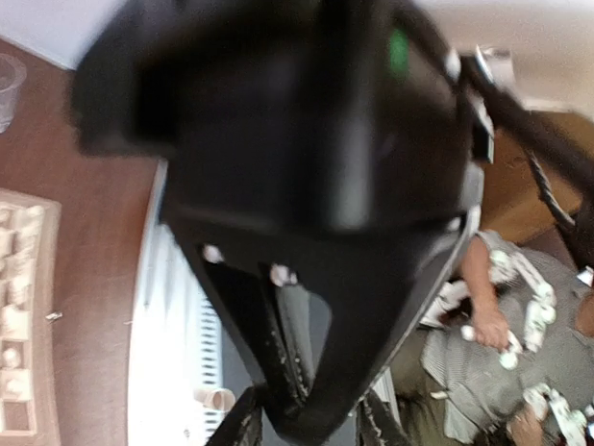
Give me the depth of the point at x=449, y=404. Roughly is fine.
I'd estimate 30 inches.

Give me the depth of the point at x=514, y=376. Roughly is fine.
I'd estimate 27 inches.

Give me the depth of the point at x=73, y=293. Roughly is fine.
I'd estimate 13 inches.

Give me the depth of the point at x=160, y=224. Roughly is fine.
I'd estimate 18 inches.

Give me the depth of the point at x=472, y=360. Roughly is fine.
I'd estimate 30 inches.

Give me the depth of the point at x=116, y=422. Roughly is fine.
I'd estimate 11 inches.

